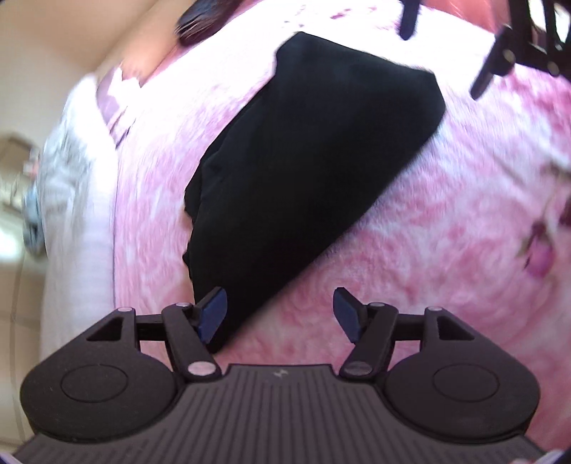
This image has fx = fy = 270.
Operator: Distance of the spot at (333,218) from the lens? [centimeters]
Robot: approximately 25.8 cm
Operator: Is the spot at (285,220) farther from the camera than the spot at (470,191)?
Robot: yes
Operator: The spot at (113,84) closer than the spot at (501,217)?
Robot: no
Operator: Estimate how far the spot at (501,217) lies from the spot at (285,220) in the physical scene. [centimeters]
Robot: approximately 21.5 cm
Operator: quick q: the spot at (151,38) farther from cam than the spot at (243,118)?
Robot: yes
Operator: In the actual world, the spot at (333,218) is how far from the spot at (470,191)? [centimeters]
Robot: approximately 14.1 cm
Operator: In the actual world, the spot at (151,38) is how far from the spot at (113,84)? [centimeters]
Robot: approximately 30.4 cm
